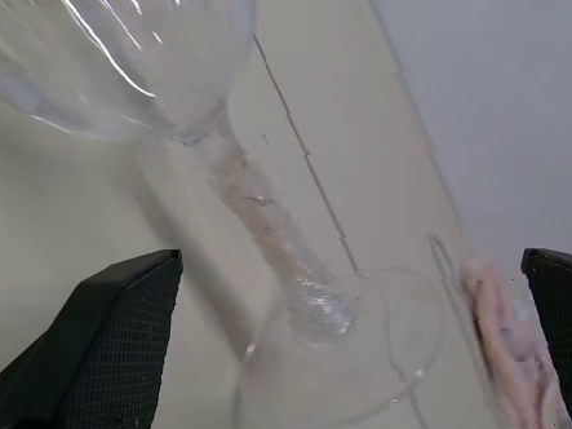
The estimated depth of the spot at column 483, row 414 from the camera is 40.7 cm.
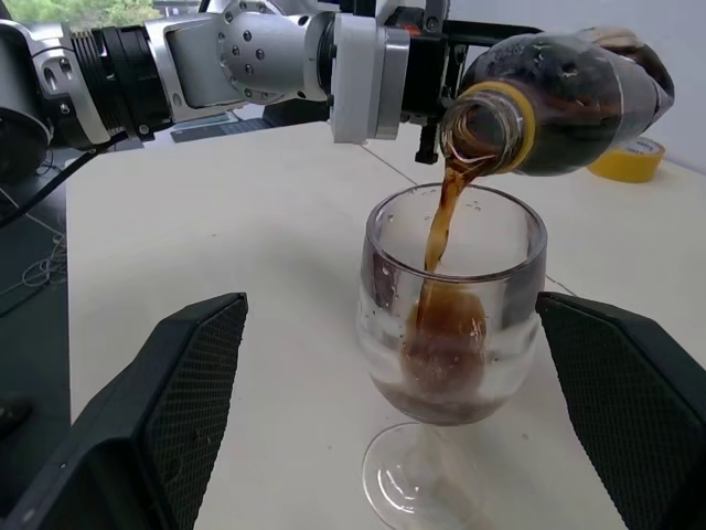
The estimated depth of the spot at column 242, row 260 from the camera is 40.0 cm.
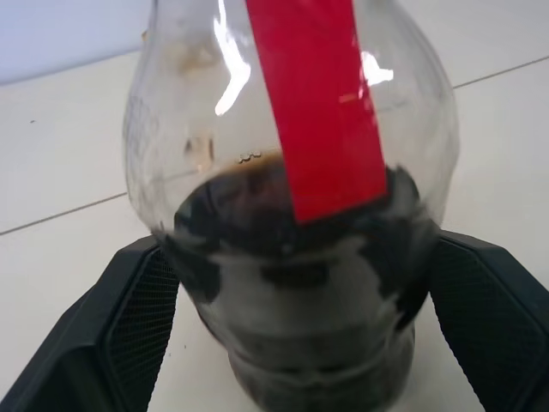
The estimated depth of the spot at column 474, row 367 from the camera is 7.1 cm.
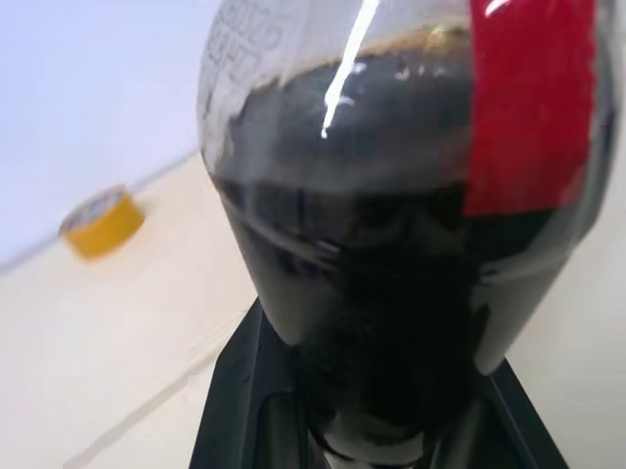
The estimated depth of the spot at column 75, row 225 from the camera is 45.5 cm.
